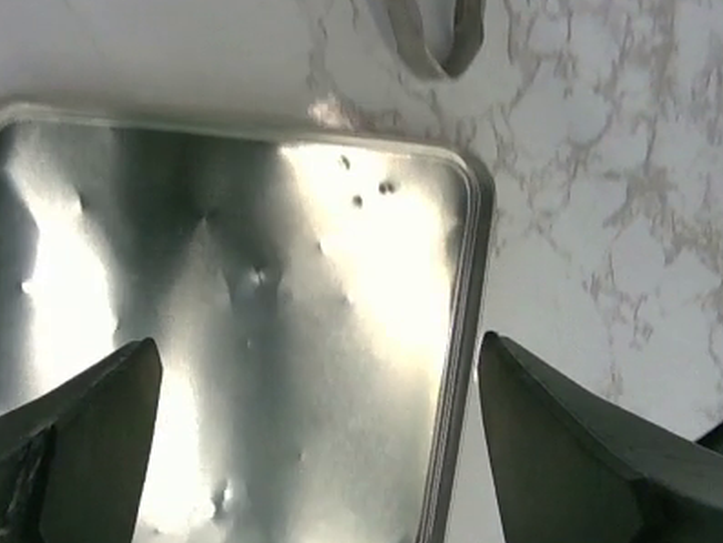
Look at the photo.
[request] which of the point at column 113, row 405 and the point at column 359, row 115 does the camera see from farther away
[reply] point at column 359, row 115
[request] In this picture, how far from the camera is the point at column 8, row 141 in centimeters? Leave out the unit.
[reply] 23.2
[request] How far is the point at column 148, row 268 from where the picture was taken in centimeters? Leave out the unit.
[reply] 25.1
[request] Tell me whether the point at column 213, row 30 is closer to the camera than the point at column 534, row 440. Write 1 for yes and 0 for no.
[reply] 0
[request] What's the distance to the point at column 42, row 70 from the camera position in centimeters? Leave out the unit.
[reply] 23.1
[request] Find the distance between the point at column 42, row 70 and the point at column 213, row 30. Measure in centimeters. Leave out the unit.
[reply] 5.9
